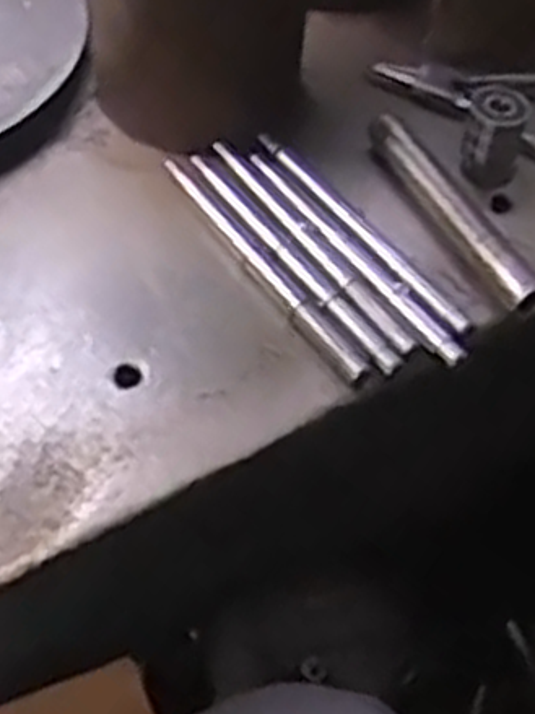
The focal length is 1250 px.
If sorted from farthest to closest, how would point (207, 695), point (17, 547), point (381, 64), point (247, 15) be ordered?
point (207, 695) > point (381, 64) > point (247, 15) > point (17, 547)

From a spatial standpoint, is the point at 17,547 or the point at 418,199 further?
the point at 418,199

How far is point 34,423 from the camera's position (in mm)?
543

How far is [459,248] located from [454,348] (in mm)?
67

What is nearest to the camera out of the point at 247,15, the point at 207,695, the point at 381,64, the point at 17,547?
the point at 17,547

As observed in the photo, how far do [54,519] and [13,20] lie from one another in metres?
0.317

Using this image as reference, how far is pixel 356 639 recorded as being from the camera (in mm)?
894

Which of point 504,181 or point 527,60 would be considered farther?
point 527,60

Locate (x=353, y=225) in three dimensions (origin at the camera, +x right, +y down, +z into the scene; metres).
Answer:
(0.043, -0.066, 0.621)

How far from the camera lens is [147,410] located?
0.550 meters

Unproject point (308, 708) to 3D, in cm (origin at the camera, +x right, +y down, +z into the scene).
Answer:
(1.3, 11.1, 41.2)

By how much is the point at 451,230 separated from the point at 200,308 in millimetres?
133

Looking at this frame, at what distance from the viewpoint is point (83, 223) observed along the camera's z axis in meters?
0.625

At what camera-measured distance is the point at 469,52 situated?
0.737 metres

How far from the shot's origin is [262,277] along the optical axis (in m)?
0.603

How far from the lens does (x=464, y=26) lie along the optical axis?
72.6 centimetres

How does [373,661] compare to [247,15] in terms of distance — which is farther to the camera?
[373,661]

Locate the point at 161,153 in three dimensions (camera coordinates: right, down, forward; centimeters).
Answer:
(-5.6, -10.8, 65.8)

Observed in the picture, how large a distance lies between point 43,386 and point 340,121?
0.241 m

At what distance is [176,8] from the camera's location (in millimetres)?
598

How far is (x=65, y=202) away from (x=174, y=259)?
68 mm

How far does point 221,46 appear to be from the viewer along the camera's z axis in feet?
2.057
